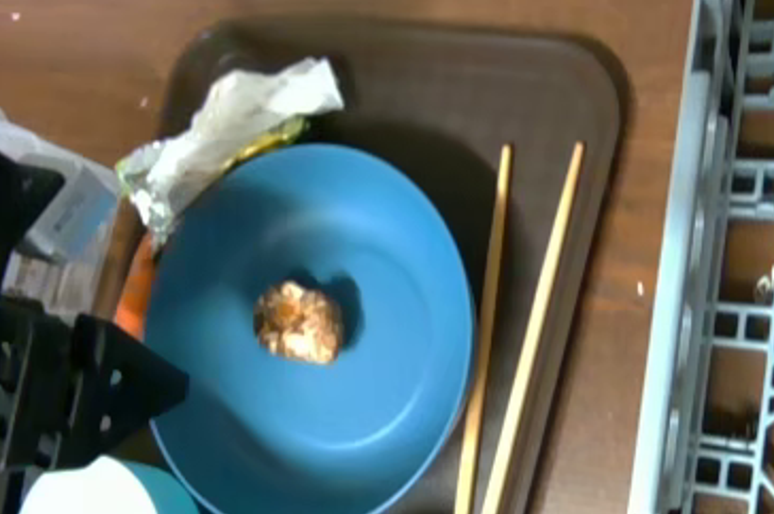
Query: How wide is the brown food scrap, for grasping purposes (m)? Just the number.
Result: 0.038
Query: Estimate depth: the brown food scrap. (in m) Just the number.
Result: 0.375
